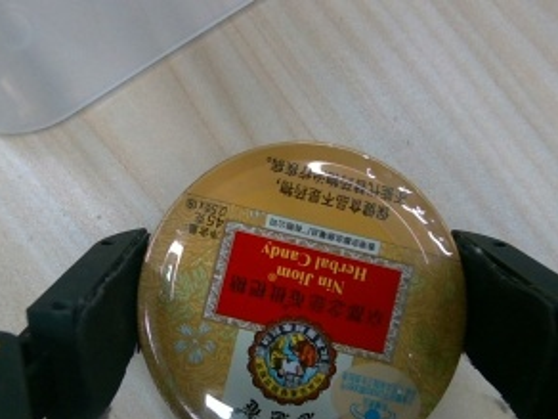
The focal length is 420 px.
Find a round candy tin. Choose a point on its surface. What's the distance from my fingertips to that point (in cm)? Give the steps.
Where the fingertips would meet: at (294, 253), depth: about 11.2 cm
Round candy tin: at (302, 289), depth: about 7.6 cm
Forward = object depth - fingertip depth = 7.6 - 11.2 = -3.6 cm
Right of the fingertips: about -0.1 cm
Down from the fingertips: about 0.4 cm
Distance = sqrt(forward^2 + right^2 + down^2) = sqrt((-3.6)^2 + (-0.1)^2 + 0.4^2) = 3.6 cm
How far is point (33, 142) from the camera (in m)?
0.109
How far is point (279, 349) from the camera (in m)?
0.076
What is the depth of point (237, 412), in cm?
7.6
